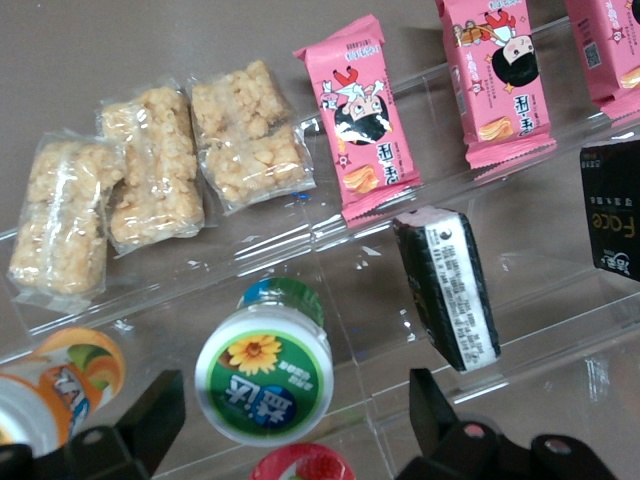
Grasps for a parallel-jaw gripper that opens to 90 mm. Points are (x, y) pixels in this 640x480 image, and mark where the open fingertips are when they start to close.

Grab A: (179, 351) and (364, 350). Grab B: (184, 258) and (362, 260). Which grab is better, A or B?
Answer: A

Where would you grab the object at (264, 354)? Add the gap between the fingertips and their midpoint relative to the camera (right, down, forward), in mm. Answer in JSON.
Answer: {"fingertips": [[191, 330], [352, 373]], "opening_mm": 77, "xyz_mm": [-24, 52, 179]}

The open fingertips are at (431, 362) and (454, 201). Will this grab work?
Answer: Yes

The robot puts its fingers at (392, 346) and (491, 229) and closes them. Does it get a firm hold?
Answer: Yes

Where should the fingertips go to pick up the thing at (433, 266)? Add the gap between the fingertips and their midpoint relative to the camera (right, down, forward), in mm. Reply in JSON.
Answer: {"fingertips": [[393, 295], [485, 266]], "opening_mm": 52, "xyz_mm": [61, 22, 206]}

